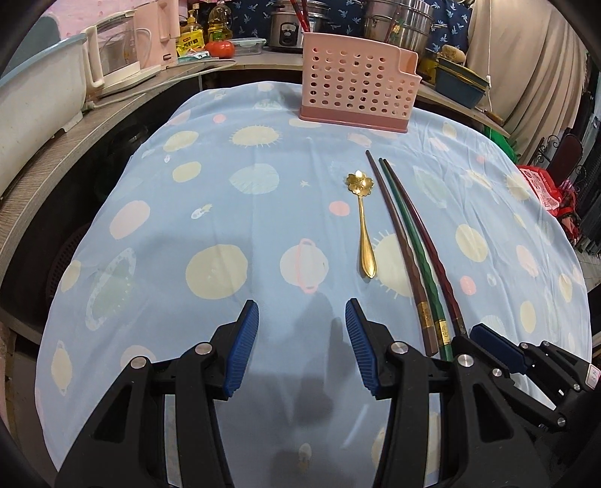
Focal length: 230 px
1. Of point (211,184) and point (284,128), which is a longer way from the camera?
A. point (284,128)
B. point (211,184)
A
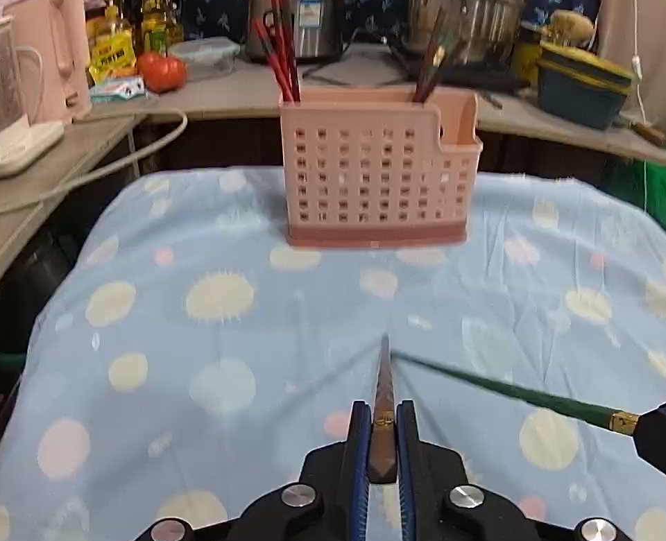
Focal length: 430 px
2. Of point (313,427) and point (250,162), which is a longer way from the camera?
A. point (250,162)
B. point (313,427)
A
